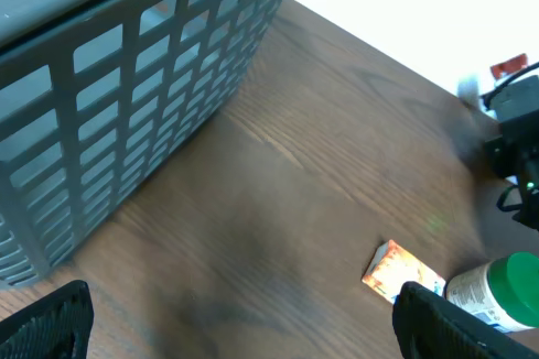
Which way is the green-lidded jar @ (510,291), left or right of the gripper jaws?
Right.
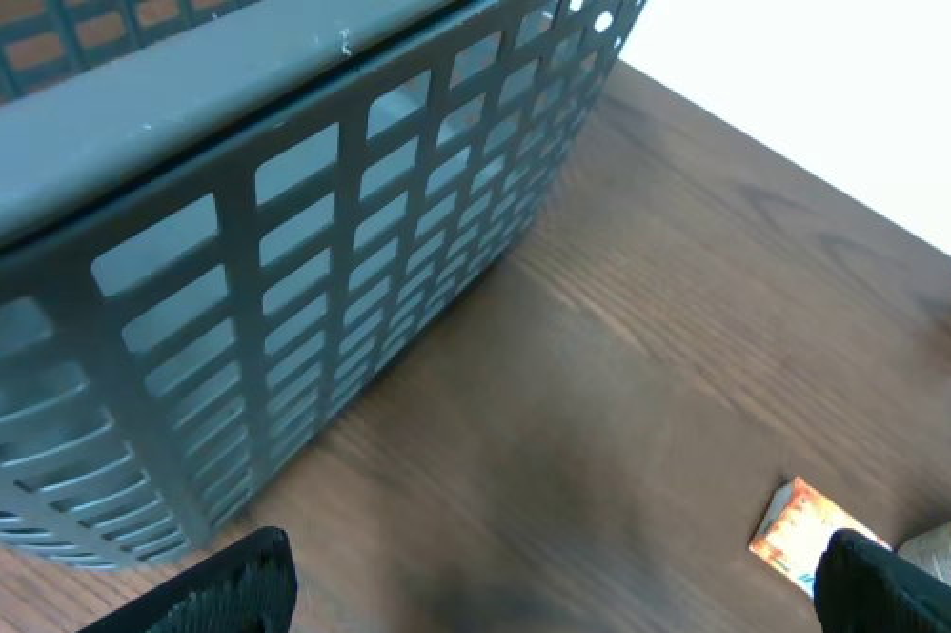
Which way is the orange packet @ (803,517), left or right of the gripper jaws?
Right.
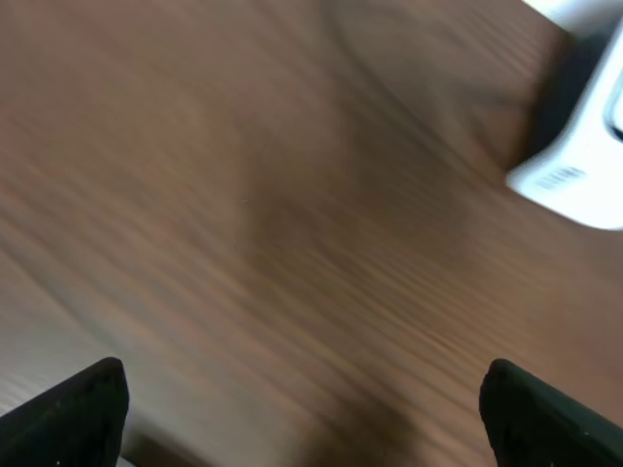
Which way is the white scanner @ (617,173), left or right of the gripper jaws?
Right.
